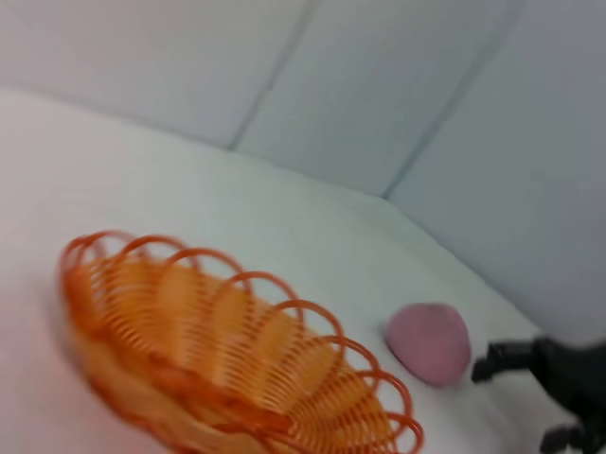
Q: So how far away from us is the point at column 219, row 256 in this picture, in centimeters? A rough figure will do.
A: I'd estimate 39 centimeters.
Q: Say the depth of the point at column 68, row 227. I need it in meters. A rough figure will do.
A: I'd say 0.34 meters.
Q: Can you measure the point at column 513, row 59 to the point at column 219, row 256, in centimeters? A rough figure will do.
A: About 66 centimeters apart.
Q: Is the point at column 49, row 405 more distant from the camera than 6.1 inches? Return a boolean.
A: True
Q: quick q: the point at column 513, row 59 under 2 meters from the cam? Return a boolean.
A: True
